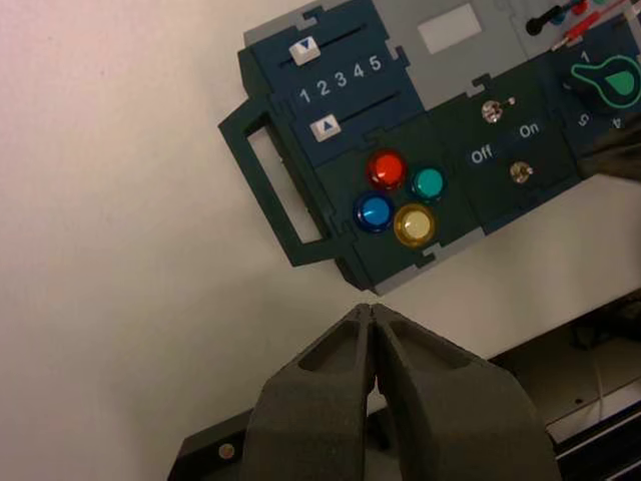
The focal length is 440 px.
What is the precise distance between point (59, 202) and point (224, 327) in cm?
17.8

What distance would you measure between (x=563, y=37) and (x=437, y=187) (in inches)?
6.64

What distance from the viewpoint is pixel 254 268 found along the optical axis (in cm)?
40.4

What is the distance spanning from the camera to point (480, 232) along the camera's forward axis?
1.109 feet

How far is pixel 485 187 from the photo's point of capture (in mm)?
337

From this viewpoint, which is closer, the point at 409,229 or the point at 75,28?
the point at 409,229

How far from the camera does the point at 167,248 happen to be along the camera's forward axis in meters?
0.39

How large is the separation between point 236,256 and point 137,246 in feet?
0.28

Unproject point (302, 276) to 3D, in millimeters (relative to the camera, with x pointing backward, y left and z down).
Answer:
(-408, 16, 33)

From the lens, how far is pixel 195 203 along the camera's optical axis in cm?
39.6

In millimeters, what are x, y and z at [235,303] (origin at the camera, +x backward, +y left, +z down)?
(-403, 77, 57)

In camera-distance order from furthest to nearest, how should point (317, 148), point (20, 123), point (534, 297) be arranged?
point (534, 297), point (20, 123), point (317, 148)

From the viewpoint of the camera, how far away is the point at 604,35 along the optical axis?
347mm

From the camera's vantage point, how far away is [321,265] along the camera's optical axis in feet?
1.34

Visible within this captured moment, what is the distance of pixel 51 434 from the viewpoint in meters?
0.39

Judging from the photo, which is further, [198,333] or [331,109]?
[198,333]

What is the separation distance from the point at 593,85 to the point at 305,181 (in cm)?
23.6

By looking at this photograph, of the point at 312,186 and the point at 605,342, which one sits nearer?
the point at 312,186

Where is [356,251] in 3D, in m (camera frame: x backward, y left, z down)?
(-0.326, -0.027, 0.008)

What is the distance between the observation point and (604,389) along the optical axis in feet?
1.50

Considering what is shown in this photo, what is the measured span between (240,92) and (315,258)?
179 millimetres

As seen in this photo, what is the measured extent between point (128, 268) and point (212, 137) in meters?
0.14

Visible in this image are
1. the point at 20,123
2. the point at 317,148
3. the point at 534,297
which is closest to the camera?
the point at 317,148
